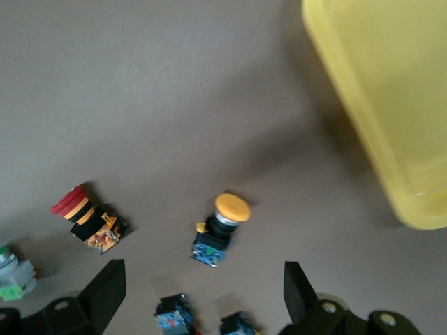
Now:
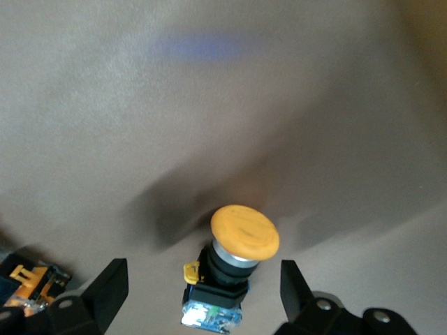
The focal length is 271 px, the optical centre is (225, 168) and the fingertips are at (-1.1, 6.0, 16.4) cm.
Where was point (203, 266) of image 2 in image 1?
[207, 224]
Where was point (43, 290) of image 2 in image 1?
[115, 229]
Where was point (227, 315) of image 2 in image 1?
[217, 254]
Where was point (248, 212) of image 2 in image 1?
[235, 198]
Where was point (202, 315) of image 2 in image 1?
[203, 253]
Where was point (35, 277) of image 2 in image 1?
[112, 221]
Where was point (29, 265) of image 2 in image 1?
[108, 214]
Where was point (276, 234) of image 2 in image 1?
[248, 210]
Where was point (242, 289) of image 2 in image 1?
[227, 239]
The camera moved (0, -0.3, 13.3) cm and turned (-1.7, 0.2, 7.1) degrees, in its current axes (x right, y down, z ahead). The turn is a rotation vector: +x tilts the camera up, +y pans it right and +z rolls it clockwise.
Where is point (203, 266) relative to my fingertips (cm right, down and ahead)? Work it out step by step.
Match in image 1: (207, 224)
Lens distortion: small
Without the rotation = (207, 224) rotated by (1.7, -0.2, -7.1) degrees = (213, 218)
Disparity in y = 218 - 266 = -48 px
Pixels from centre = 218 - 168 = 50 px
Depth = (focal length * move down - pixels from centre * move ahead) / disparity = (271 * (-0.3) - 50 * 13.3) / (-48) = (-81.3 - 665) / (-48) = -746.3 / (-48) = 15.5 cm
Right of the camera = (x - centre x) * depth / focal length = (203 - 225) * 15.5 / 271 = -1.3 cm
Down from the camera = (y - centre y) * depth / focal length = (266 - 168) * 15.5 / 271 = 5.6 cm
Offset = (right, down, depth) - fingertips = (-1.3, 5.6, 15.5) - (-1.1, 6.0, 16.4) = (-0.2, -0.4, -0.9) cm
Would the fingertips close on that exact spot? yes
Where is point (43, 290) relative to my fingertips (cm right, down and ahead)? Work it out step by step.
Match in image 1: (115, 229)
Lens distortion: small
Without the rotation = (115, 229) rotated by (1.7, -0.2, -7.1) degrees = (123, 234)
Disparity in x = 123 - 43 = 80 px
Pixels from centre = 123 - 225 = -102 px
Depth = (focal length * move right - pixels from centre * move ahead) / disparity = (271 * 0 - (-102) * 13.3) / 80 = (0 - (-1356.6)) / 80 = 1356.6 / 80 = 17.0 cm
Right of the camera ~ -11.5 cm
Down from the camera ~ 7.8 cm
Offset = (right, down, depth) - fingertips = (-11.5, 7.8, 17.0) - (-1.1, 6.0, 16.4) = (-10.4, 1.8, 0.6) cm
Would the fingertips close on that exact spot? no
